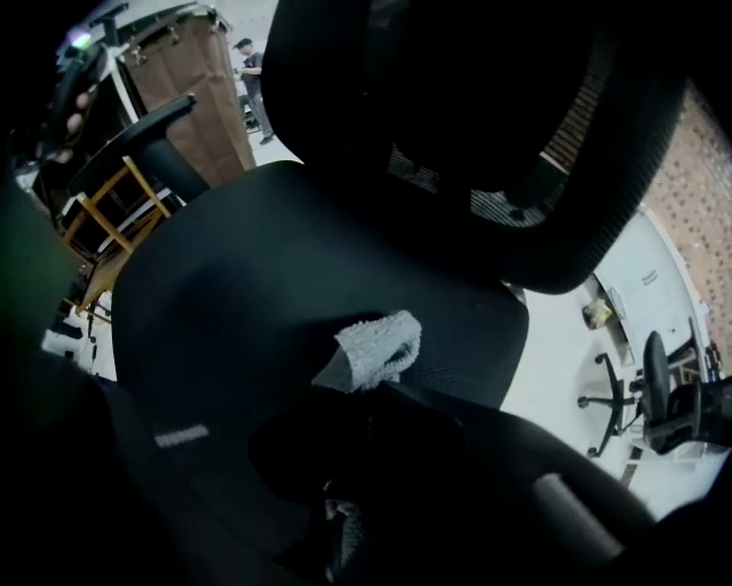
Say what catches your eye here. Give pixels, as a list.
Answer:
- seat (252, 286)
- small grey cloth (373, 350)

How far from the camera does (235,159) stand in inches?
19.26
